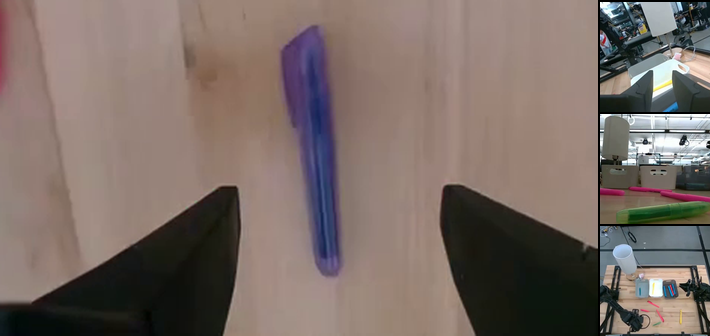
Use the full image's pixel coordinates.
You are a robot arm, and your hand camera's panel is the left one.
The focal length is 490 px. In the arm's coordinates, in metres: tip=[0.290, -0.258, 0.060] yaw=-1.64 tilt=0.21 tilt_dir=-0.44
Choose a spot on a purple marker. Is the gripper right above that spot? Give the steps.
Purple marker: pixel (314, 145)
Going straight down, the gripper lands at: (317, 156)
Offset right in the image ≈ -0.001 m
Offset up in the image ≈ 0.004 m
Image right, in the arm's axes = (cos(yaw), sin(yaw)) = (cos(-1.64), sin(-1.64)) = (-0.069, -0.998)
Image up, in the arm's axes = (-sin(yaw), cos(yaw)) = (0.998, -0.069)
Move = offset right × image right + offset up × image up = -0.001 × (-0.069, -0.998) + 0.004 × (0.998, -0.069) = (0.004, 0.001) m
New position = tip + move = (0.290, -0.258) + (0.004, 0.001) = (0.294, -0.257) m
Distance to move = √(0.004² + 0.001²) = 0.004 m
Lined up (within 0.02 m)? 0.004 < 0.02, so yes
